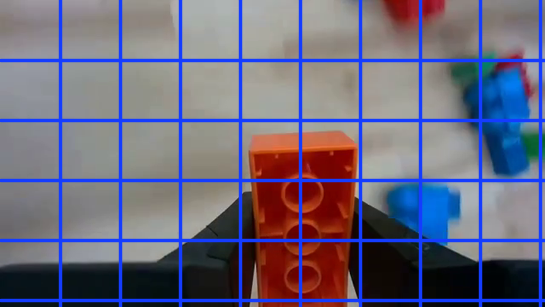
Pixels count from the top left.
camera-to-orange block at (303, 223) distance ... 8.1 cm.
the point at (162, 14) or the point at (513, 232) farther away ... The point at (513, 232).
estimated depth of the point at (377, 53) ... 29.8 cm.
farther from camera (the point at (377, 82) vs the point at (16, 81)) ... The point at (377, 82).
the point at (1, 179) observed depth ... 20.0 cm.
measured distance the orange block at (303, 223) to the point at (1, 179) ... 24.1 cm.
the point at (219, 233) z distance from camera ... 7.1 cm.
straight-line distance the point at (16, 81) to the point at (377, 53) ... 32.2 cm.
